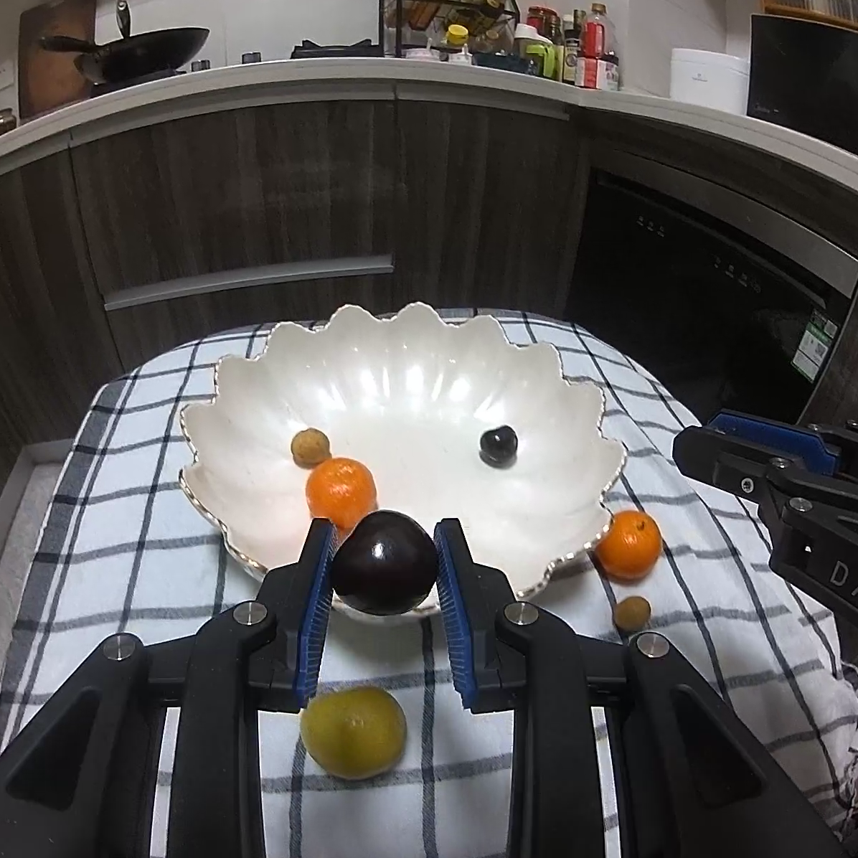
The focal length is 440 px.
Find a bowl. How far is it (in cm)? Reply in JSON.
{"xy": [403, 392], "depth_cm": 37.8}
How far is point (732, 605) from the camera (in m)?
0.212
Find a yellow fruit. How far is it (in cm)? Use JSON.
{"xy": [351, 729], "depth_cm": 14.7}
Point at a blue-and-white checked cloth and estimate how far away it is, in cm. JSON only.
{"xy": [124, 557], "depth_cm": 24.9}
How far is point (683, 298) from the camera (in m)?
0.577
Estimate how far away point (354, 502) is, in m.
0.259
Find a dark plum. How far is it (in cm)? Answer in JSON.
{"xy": [383, 570], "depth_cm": 10.3}
